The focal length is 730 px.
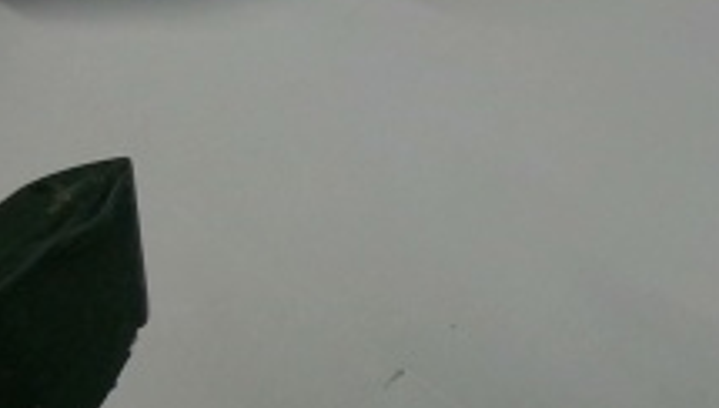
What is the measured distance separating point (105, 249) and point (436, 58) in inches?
7.69

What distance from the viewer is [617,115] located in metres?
0.23

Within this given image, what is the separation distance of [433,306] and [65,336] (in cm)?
12.7

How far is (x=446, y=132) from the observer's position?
0.23 m

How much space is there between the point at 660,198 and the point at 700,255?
21mm

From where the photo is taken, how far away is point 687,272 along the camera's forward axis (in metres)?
0.19

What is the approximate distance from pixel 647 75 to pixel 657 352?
107mm

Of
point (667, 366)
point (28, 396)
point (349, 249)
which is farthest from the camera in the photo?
point (349, 249)

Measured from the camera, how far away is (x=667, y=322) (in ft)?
0.58

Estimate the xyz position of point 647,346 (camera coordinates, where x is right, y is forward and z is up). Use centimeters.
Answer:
(7.0, 17.4, -3.4)

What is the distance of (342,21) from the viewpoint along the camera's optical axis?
0.28 m

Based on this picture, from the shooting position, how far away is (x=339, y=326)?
18.8cm

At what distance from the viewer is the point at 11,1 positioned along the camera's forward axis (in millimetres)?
306

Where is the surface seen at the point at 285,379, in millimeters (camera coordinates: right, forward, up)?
(-17, 180, -41)

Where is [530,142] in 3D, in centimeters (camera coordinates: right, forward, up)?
(5.4, 22.4, 2.0)

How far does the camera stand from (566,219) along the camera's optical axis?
202 mm

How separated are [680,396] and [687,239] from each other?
0.05 metres

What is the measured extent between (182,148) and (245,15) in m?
0.07

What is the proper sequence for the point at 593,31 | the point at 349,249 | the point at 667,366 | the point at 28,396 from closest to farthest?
the point at 28,396, the point at 667,366, the point at 349,249, the point at 593,31

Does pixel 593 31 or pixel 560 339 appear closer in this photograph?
pixel 560 339

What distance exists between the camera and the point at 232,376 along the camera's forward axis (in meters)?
0.18

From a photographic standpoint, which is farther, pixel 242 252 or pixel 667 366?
pixel 242 252

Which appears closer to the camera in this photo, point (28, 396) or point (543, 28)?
point (28, 396)
